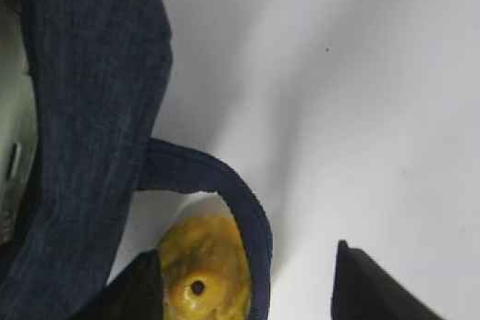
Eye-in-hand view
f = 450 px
[request] Would you say the pear @ (200, 290) is less than 3 centimetres from the gripper's fingertips? (yes/no)
[reply] No
